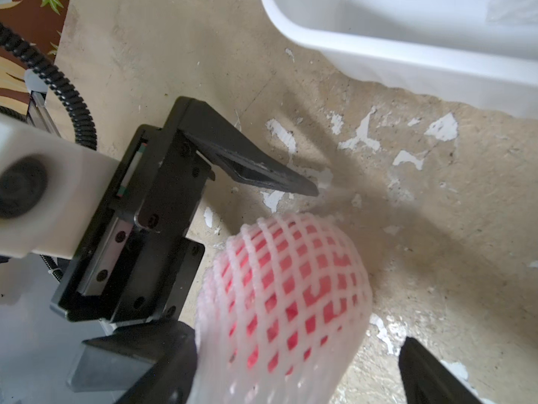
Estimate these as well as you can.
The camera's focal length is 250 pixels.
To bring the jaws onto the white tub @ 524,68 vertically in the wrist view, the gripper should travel 0.089 m up.
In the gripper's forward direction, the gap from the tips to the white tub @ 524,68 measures 0.018 m.
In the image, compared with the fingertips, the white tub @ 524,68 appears higher.
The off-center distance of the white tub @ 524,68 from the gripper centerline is 0.064 m right.
